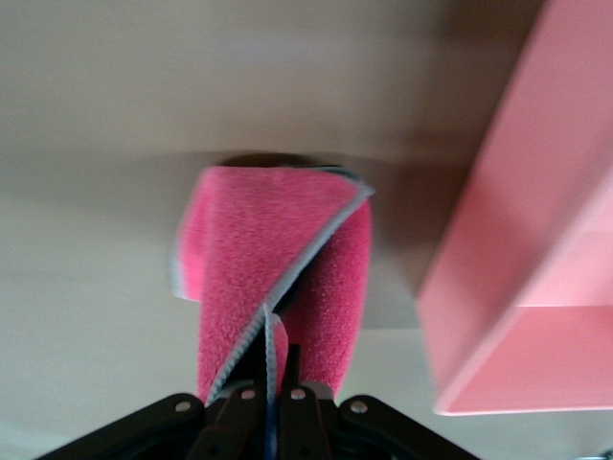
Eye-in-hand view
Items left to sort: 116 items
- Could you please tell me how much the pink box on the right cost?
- The photo can't show that.
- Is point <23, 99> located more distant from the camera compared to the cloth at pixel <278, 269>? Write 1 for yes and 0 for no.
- 1
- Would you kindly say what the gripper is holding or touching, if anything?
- A pink cloth with grey edging.
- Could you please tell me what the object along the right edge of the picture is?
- It is a pink, open box-like container.
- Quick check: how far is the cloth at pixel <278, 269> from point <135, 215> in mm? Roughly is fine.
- 150 mm
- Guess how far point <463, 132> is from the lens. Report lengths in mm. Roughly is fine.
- 239 mm
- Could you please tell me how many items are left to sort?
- 116 items
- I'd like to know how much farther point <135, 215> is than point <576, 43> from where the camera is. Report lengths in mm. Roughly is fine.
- 95 mm
